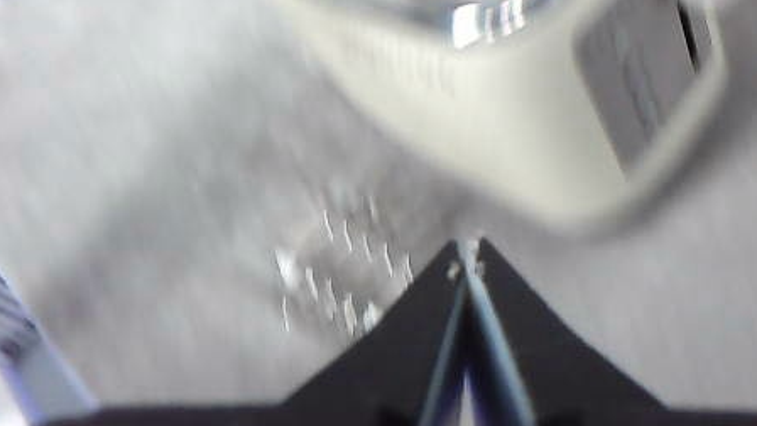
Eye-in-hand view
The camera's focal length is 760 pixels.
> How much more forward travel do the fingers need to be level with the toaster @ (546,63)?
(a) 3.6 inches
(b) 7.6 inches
(b) 7.6 inches
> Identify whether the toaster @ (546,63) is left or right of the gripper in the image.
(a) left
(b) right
(b) right
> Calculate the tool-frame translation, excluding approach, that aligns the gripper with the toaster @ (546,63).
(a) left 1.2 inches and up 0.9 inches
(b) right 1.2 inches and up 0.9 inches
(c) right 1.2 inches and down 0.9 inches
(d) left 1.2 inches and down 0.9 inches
(c) right 1.2 inches and down 0.9 inches
